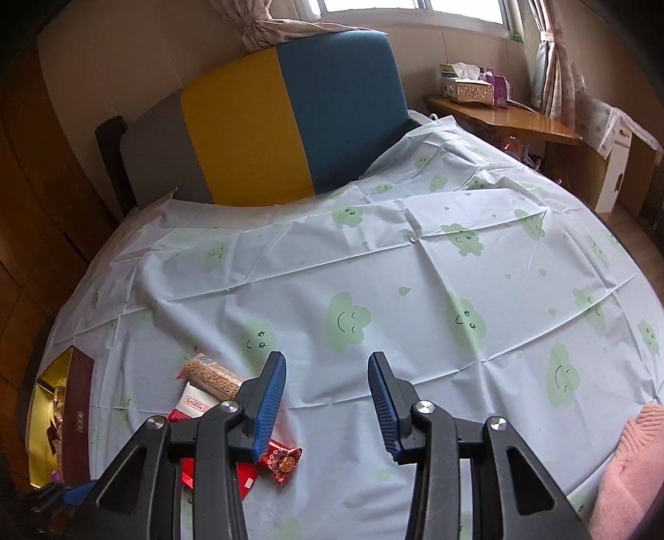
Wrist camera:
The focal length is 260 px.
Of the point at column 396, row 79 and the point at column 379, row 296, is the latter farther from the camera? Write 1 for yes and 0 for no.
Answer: 0
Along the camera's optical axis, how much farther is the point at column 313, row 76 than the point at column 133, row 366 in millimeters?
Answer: 319 mm
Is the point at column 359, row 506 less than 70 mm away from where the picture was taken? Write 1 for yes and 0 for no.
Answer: 0
